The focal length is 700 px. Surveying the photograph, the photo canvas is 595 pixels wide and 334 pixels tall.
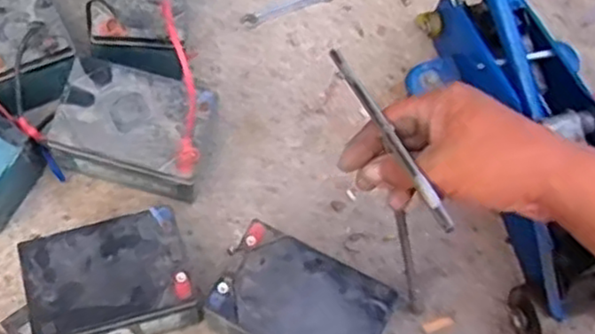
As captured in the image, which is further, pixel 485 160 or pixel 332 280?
pixel 332 280

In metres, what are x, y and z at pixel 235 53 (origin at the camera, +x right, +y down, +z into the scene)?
(-0.076, -0.134, 0.828)

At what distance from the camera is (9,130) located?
65.2 centimetres

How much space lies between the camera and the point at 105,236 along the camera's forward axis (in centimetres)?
63.0

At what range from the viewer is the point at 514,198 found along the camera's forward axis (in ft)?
1.461

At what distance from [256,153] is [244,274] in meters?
0.196

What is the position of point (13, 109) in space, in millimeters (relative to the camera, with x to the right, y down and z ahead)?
(-290, -59, 685)

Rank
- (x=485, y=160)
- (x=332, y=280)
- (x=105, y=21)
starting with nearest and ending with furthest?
1. (x=485, y=160)
2. (x=332, y=280)
3. (x=105, y=21)

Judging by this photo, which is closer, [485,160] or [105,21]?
[485,160]

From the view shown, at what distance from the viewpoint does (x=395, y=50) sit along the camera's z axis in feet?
2.808

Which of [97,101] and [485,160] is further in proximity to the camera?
[97,101]

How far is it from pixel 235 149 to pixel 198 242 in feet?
0.382

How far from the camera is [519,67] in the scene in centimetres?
71.0

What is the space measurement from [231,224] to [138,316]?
17.3 cm

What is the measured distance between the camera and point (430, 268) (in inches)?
29.13

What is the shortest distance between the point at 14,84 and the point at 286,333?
36.8 centimetres

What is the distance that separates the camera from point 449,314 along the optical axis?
72.9 cm

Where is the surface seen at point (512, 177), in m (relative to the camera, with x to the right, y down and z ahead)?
(0.126, 0.007, 0.436)

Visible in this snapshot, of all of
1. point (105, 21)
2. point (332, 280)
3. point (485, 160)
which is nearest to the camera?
point (485, 160)

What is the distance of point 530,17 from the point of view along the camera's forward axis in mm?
743

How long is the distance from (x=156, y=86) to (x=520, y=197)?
37.9 centimetres

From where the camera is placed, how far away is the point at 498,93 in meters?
0.700

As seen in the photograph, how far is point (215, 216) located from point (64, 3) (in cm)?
31.3
